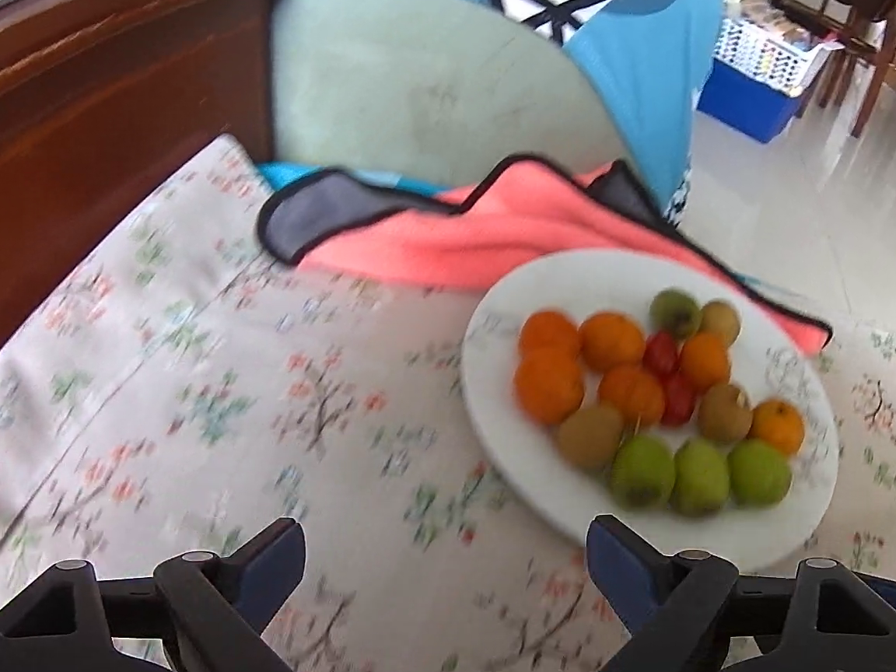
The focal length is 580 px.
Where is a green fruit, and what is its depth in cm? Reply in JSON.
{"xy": [642, 473], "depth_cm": 22.3}
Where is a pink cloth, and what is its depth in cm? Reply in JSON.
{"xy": [530, 213], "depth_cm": 34.2}
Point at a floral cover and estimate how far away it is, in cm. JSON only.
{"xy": [194, 392], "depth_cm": 26.1}
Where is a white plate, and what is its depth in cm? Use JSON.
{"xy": [578, 283], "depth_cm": 32.0}
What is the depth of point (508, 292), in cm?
30.4
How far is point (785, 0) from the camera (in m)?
1.721
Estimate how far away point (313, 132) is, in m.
0.425
